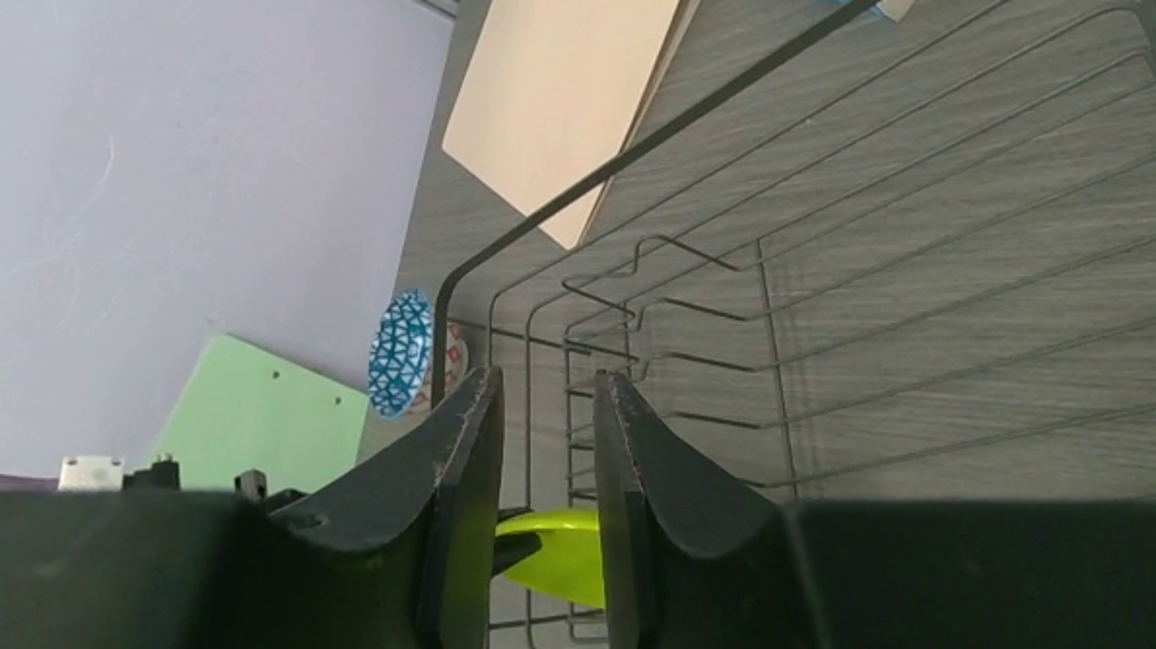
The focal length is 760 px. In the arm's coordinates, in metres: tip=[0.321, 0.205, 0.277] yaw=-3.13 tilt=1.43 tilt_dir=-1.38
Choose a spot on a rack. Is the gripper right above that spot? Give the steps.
Rack: pixel (867, 278)
Where the gripper would land: (1074, 532)
Offset right in the picture ≈ -0.058 m
Offset up in the picture ≈ 0.134 m
Picture right, in the arm's axes = (cos(yaw), sin(yaw)) = (cos(-3.13), sin(-3.13)) = (-1.000, -0.012)
Picture up, in the arm's axes = (-sin(yaw), cos(yaw)) = (0.012, -1.000)
Move = offset right × picture right + offset up × picture up = -0.058 × (-1.000, -0.012) + 0.134 × (0.012, -1.000) = (0.060, -0.133) m
Target = tip + move = (0.321, 0.205) + (0.060, -0.133) = (0.381, 0.072) m
Distance to move = √(0.060² + (-0.133)²) = 0.146 m
Lined up (within 0.02 m)? 0.146 ≥ 0.02, so no
